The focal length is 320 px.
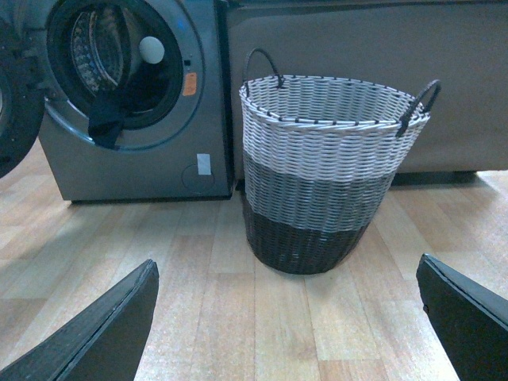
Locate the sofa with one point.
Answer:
(357, 47)

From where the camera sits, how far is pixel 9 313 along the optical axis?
735 mm

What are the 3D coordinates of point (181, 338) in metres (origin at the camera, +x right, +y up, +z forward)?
(-0.153, -0.306, 0.667)

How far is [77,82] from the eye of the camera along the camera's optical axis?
88.3 centimetres

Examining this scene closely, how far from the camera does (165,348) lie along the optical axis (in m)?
0.647

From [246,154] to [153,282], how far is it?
67.0cm

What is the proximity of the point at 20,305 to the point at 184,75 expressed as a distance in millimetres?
713

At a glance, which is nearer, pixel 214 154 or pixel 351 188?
pixel 351 188

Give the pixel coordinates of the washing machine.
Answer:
[136, 166]

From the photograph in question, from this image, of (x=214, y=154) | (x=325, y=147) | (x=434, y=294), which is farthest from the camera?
(x=214, y=154)

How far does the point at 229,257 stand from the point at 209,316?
0.203 m

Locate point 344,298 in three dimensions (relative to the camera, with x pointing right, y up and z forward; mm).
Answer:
(220, -252, 766)

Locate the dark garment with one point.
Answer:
(107, 118)

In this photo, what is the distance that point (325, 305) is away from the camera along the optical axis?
2.443 ft

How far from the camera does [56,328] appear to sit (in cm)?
69.2

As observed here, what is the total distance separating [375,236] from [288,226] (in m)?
0.355

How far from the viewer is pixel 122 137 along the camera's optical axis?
0.954 metres

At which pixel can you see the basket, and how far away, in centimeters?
[326, 159], 64.3 centimeters

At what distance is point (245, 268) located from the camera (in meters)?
0.854

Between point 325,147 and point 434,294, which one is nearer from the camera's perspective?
point 434,294

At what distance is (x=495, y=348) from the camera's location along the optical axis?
0.239 ft
